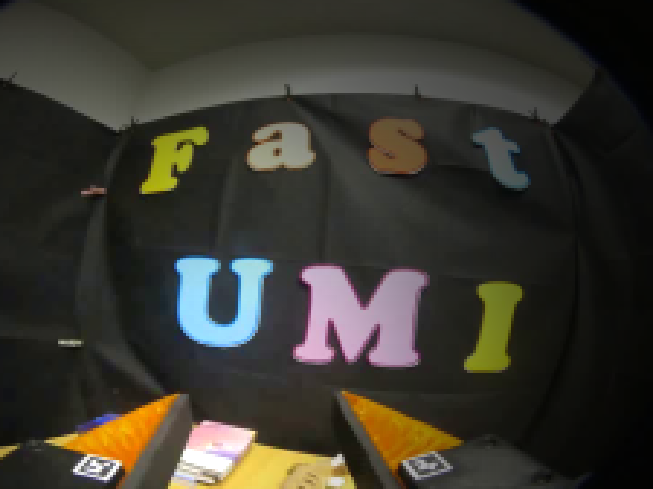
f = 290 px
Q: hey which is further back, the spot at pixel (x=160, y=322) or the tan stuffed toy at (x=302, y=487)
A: spot at pixel (x=160, y=322)
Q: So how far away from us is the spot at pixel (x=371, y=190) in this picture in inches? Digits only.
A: 33.9
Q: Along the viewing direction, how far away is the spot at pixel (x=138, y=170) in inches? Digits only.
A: 40.9
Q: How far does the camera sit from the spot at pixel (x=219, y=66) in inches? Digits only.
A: 48.9
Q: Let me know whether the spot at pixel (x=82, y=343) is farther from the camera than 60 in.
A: Nope.
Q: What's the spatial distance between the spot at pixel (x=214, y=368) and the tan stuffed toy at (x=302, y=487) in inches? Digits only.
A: 20.5
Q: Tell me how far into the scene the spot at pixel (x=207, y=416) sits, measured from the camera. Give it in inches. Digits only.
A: 29.1
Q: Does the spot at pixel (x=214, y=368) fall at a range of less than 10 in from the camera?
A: Nope.
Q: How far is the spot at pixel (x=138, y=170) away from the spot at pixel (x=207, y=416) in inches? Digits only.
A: 45.5
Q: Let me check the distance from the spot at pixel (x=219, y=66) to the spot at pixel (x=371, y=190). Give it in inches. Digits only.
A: 47.8
